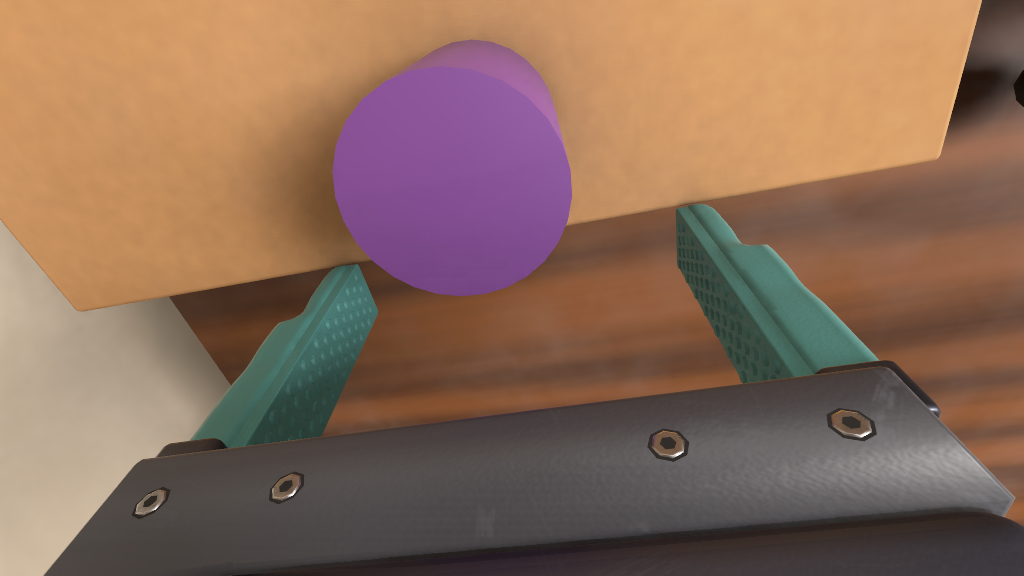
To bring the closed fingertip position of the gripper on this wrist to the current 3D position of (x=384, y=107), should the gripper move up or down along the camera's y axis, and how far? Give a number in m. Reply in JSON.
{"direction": "up", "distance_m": 0.022}

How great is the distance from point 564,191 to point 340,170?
0.04 m

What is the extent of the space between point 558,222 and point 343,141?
4.1cm

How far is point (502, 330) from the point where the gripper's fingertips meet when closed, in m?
0.10

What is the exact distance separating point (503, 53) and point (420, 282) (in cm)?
5.5

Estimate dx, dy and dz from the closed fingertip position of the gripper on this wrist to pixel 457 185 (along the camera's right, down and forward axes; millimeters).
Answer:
(-11, -10, -68)

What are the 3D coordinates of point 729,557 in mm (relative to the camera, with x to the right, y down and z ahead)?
(21, 26, 45)

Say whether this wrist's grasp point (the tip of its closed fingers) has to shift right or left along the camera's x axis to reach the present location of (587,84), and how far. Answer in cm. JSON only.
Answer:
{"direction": "right", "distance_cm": 1.8}

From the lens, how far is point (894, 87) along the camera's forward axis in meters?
0.12

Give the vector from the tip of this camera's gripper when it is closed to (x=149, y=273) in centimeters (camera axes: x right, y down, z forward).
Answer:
(-12.2, 0.3, 0.5)

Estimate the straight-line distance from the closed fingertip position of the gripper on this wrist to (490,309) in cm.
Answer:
9.1

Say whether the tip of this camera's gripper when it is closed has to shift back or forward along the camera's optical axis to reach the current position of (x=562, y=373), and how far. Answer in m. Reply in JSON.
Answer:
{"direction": "forward", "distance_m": 0.110}

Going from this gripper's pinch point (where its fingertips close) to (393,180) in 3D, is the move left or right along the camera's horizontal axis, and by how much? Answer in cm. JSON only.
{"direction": "left", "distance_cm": 2.3}

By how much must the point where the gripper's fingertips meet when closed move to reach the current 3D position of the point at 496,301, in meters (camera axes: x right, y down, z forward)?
(-0.009, 0.015, 0.085)

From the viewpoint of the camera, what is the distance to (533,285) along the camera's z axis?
0.23 metres

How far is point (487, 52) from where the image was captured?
99 millimetres

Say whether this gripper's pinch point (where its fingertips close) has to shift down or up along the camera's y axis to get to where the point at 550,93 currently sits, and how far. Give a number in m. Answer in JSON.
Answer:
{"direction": "up", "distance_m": 0.043}

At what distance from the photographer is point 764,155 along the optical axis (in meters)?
0.13

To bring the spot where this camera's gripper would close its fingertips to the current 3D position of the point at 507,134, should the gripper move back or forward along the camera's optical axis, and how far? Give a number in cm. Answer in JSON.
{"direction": "back", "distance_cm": 7.2}

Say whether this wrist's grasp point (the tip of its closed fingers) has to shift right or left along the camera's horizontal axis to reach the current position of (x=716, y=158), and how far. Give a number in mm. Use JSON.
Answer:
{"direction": "right", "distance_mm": 56}
